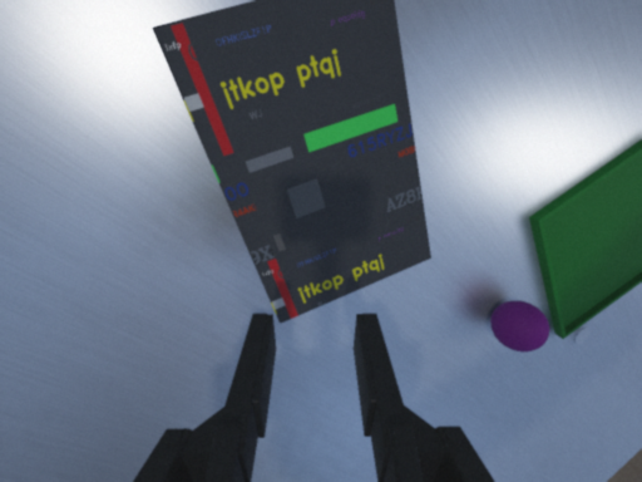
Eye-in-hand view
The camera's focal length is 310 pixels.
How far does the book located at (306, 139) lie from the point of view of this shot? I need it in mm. 188
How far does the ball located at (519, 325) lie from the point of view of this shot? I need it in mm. 278
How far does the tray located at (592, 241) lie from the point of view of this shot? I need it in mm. 320
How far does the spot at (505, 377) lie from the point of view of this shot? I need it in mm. 364
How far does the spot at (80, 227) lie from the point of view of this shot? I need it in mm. 183
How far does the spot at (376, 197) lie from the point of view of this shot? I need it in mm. 216
